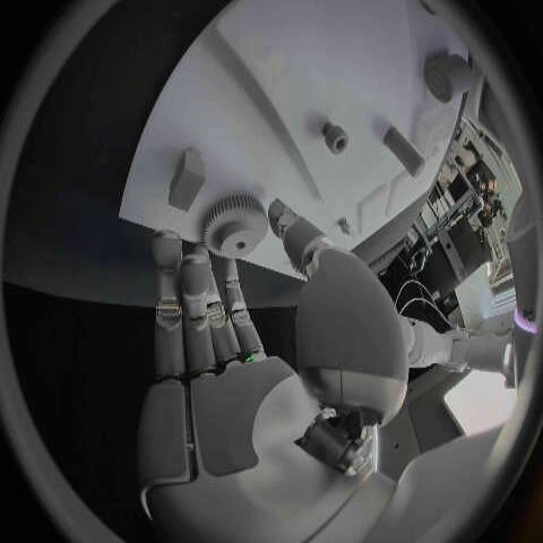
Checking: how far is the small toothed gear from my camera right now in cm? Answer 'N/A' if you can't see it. 11.8 centimetres, roughly.
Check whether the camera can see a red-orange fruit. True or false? false
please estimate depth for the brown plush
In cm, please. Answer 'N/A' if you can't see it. N/A
